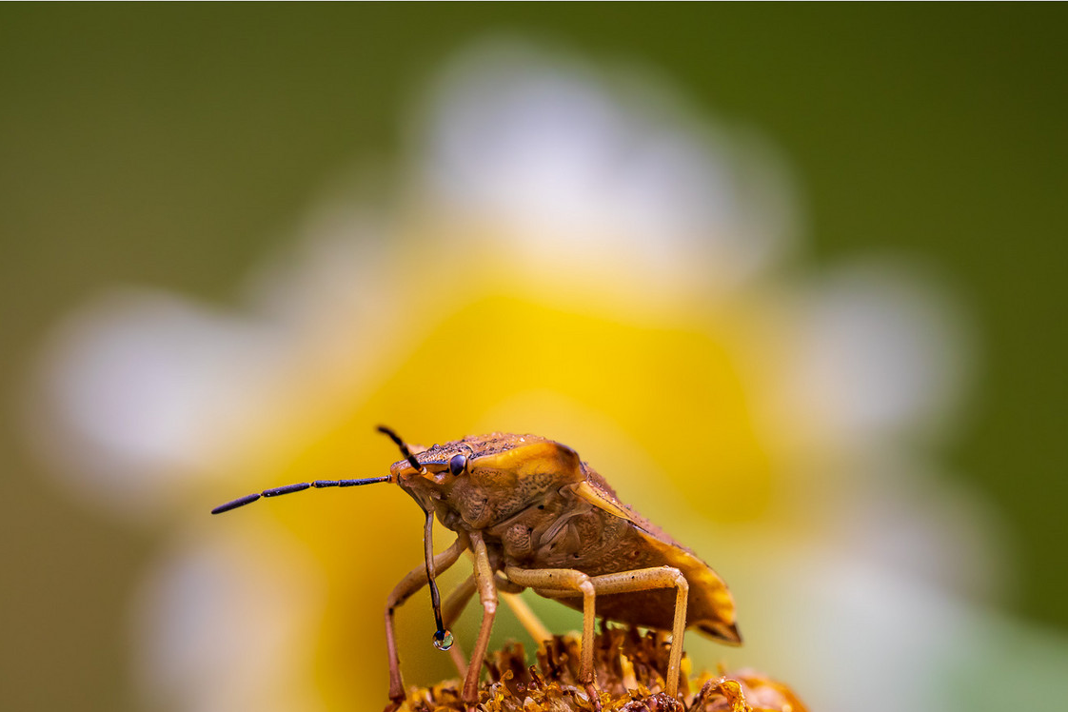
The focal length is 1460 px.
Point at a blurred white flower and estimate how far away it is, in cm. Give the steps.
Position in the image: (562, 344)
Endpoints: (69, 483), (962, 375)
Apparent span = sqrt((962 - 69)**2 + (483 - 375)**2) = 900 px
Real span ~ 3.8 cm
Depth = focal length * real span / apparent span = 1460 * 3.8 / 900 = 6.2 cm
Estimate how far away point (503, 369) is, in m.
0.061
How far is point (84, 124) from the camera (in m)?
0.086
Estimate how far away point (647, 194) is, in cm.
6.1
